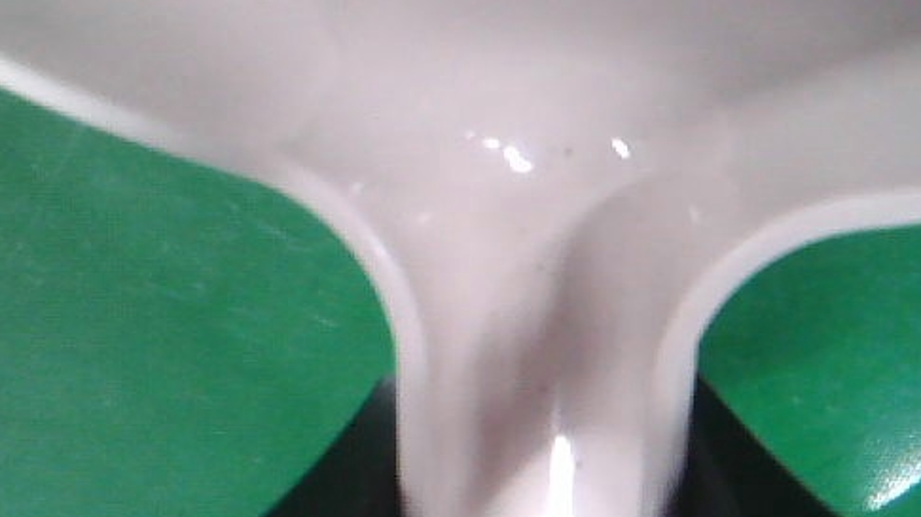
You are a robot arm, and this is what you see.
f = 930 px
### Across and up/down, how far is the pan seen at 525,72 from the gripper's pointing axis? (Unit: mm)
1 to the left; 44 up

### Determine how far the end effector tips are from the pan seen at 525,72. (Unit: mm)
46

